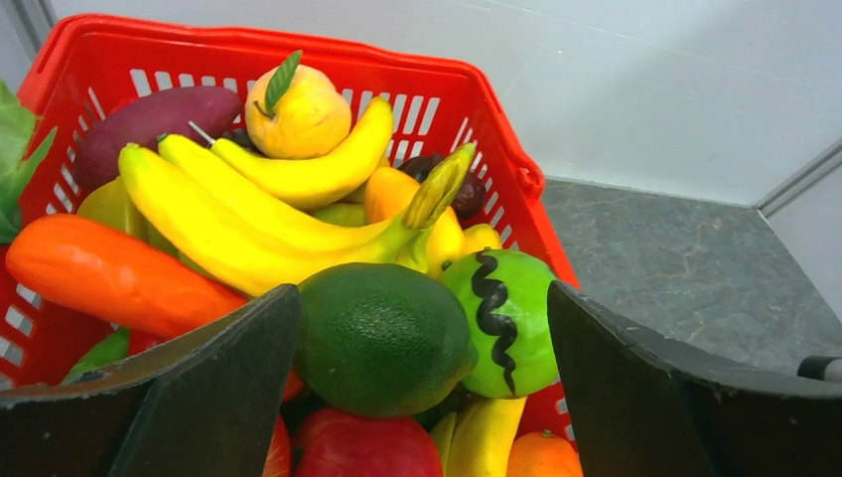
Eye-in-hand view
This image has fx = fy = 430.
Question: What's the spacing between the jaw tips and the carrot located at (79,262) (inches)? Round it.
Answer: 6 in

